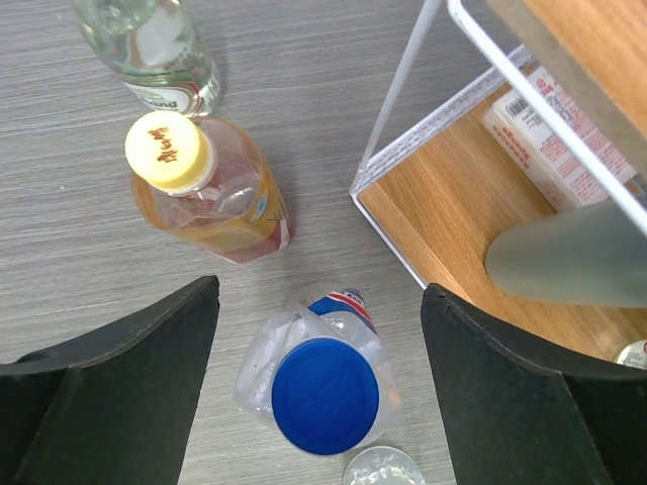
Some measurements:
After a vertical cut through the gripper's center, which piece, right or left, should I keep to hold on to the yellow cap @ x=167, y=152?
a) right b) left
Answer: b
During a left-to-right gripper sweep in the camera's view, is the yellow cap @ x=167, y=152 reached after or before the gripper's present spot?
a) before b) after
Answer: a
